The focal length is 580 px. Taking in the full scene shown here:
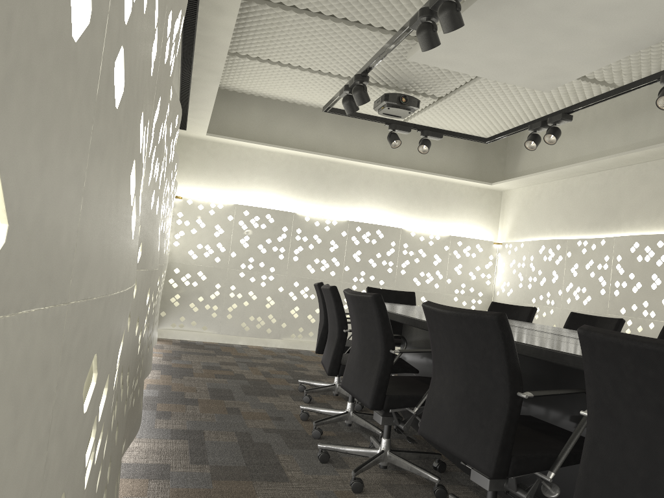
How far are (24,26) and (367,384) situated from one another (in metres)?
2.14

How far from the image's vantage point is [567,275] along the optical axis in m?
5.33

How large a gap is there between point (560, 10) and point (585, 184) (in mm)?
3002

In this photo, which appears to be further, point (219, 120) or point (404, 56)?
point (219, 120)

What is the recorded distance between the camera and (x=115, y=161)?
49 cm

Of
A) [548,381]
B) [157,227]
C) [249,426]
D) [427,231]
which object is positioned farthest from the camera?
[427,231]

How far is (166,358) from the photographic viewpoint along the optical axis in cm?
455

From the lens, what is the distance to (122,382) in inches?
48.5

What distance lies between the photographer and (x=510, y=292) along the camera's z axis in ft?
20.7

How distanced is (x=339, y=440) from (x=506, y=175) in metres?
4.68

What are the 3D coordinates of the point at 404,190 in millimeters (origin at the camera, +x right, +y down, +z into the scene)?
(803, -645, 6387)

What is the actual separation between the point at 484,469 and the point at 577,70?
2607 millimetres

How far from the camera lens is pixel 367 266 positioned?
6.12 metres

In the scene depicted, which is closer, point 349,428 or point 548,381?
point 548,381

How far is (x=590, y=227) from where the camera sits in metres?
5.21

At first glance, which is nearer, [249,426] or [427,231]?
[249,426]

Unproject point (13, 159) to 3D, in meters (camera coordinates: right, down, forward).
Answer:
(-0.15, -0.04, 0.27)

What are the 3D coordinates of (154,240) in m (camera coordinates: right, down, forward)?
(-0.50, -0.02, 1.63)

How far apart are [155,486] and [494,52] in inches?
108

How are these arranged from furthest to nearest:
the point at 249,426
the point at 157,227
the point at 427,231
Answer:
the point at 427,231
the point at 249,426
the point at 157,227

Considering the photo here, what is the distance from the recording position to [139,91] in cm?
62

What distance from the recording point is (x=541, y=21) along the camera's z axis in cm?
281

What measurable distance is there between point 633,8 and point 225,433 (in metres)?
2.71
